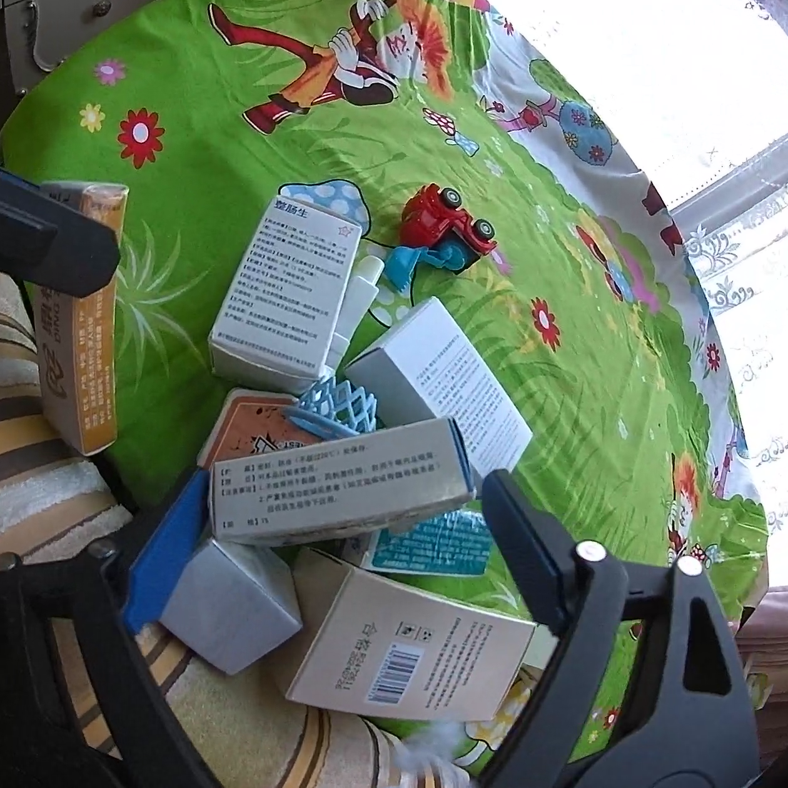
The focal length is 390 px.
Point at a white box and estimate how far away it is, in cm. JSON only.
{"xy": [271, 338], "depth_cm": 12.5}
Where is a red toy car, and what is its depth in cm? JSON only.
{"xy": [434, 216], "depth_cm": 19.7}
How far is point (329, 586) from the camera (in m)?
0.103
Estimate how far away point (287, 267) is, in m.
0.133
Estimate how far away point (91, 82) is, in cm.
13.2
